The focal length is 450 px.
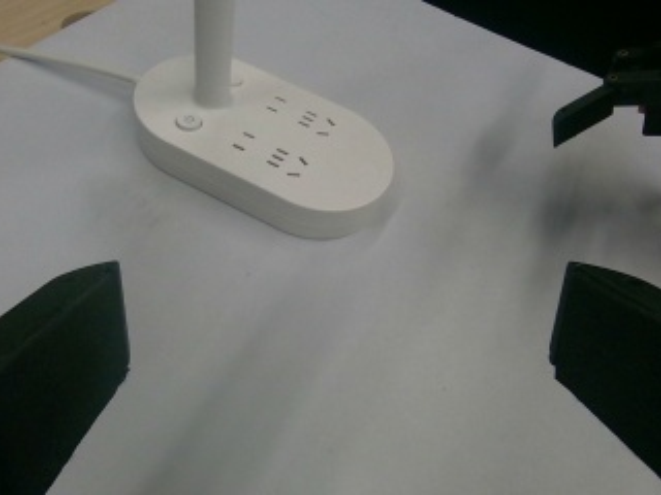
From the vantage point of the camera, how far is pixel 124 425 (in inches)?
7.99

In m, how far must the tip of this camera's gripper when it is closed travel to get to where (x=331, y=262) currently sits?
0.17

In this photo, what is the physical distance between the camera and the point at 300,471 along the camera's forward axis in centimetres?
21.2

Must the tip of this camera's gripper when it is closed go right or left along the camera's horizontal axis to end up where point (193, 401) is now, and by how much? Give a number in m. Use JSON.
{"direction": "left", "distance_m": 0.069}

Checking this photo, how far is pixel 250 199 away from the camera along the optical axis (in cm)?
27.0

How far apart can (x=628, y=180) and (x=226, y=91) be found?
0.34m

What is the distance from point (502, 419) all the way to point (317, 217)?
15.2cm

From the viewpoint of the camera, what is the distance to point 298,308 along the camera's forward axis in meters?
0.26

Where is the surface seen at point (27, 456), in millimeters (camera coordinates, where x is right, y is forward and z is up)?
(-42, 59, -29)

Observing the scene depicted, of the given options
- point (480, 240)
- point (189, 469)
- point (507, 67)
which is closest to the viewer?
point (189, 469)

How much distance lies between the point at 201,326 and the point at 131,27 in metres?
0.28

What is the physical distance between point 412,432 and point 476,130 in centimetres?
25.5

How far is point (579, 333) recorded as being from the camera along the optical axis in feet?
0.28

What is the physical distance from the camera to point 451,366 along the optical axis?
260 millimetres

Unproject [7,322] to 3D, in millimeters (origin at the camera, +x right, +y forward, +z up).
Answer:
(-49, 64, -11)

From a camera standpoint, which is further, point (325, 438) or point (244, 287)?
point (244, 287)

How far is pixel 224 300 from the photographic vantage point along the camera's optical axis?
249mm

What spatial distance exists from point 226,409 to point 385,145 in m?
0.19

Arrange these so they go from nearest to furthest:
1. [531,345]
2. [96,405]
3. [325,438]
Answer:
[96,405], [325,438], [531,345]

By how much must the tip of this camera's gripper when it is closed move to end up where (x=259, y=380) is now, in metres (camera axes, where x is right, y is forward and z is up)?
(-0.038, 0.116, -0.061)

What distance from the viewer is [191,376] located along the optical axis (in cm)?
22.3

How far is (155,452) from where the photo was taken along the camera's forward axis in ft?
0.66

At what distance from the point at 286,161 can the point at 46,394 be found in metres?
0.23

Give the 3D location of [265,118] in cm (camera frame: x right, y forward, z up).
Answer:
(-4.3, 29.2, 8.5)

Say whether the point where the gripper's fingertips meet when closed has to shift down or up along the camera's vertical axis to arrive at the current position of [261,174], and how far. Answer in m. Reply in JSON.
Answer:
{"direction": "up", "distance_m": 0.051}

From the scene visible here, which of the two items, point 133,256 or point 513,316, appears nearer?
point 133,256

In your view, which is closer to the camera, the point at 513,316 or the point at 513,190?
the point at 513,316
